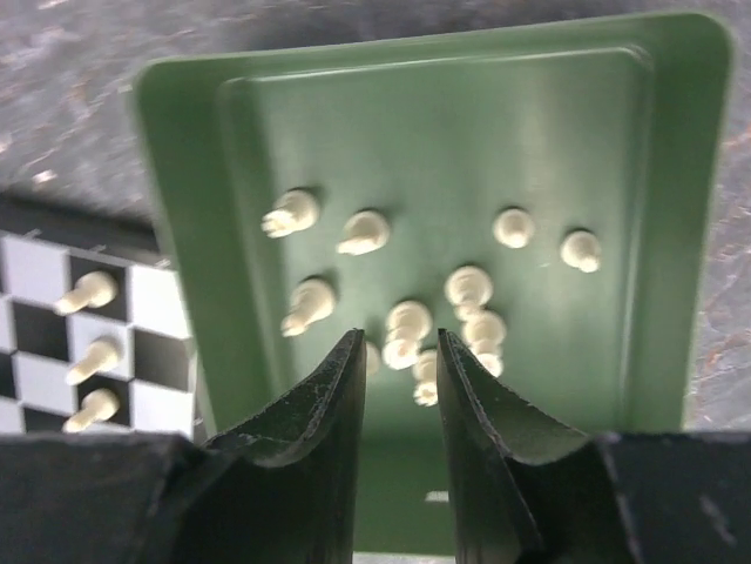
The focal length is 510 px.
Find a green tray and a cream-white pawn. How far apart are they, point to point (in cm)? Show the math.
Green tray: pixel (553, 118), depth ≈ 20.2 cm
Cream-white pawn: pixel (315, 299), depth ≈ 23.2 cm
Gap in the image plane ≈ 12.5 cm
Depth gap = 23.2 - 20.2 = 3.0 cm
Straight-line distance = √(gap in the image plane² + depth gap²) = √(12.5² + 3.0²) = 12.9 cm
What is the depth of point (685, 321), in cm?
17.4
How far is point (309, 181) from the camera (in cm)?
22.2
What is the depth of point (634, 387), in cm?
23.3
